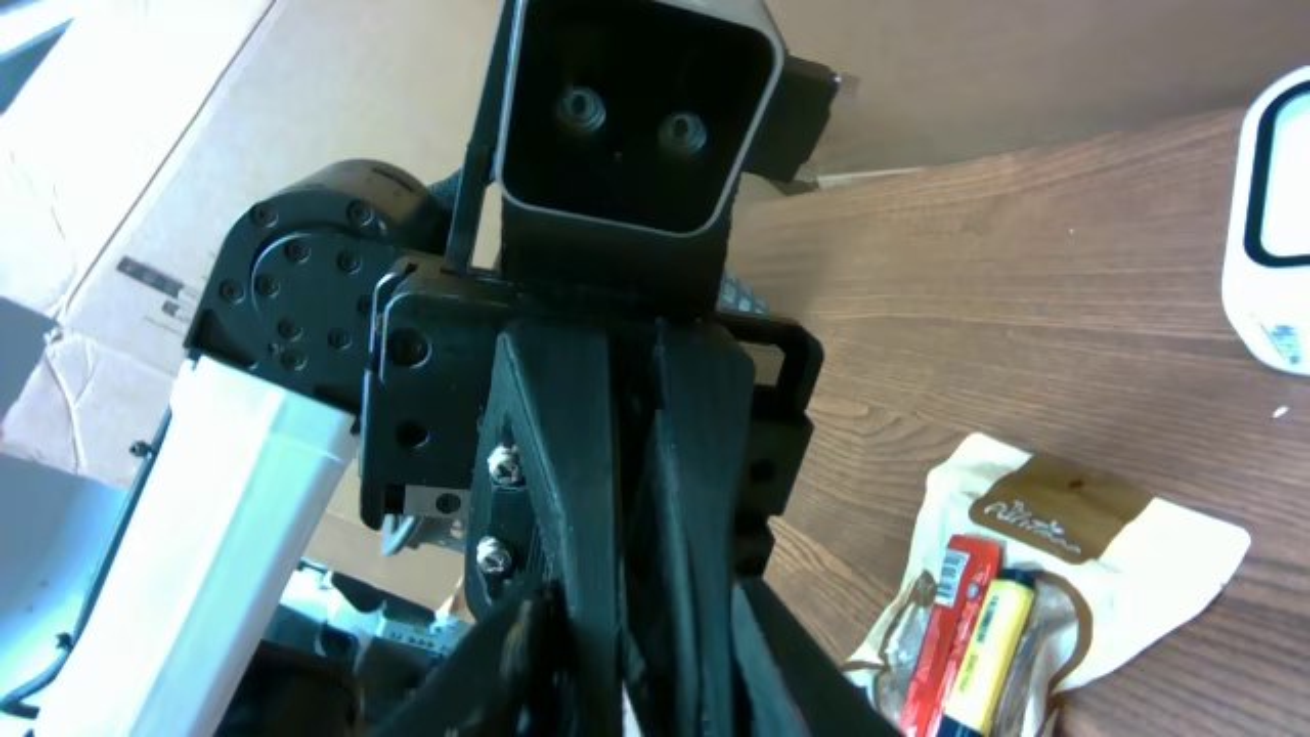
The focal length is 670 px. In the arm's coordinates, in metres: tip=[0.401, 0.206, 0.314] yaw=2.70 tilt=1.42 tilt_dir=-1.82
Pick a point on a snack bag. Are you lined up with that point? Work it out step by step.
Snack bag: pixel (1130, 559)
Spot straight below the gripper: (648, 609)
Gap right in the picture ≈ -0.006 m (measured in the arm's xy plane; from this camera angle, the point appears right of the landing spot)
Gap up in the picture ≈ 0.144 m
Picture right, in the arm's axes = (cos(yaw), sin(yaw)) = (cos(2.70), sin(2.70)) = (-0.904, 0.427)
Picture up, in the arm's axes = (-sin(yaw), cos(yaw)) = (-0.427, -0.904)
Move = gap right · picture right + gap up · picture up = -0.006 · (-0.904, 0.427) + 0.144 · (-0.427, -0.904) = (-0.056, -0.133) m
New position = tip + move = (0.401, 0.206) + (-0.056, -0.133) = (0.345, 0.073) m
Distance to move = √((-0.056)² + (-0.133)²) = 0.144 m
Lined up (within 0.02 m)? 0.144 ≥ 0.02, so no
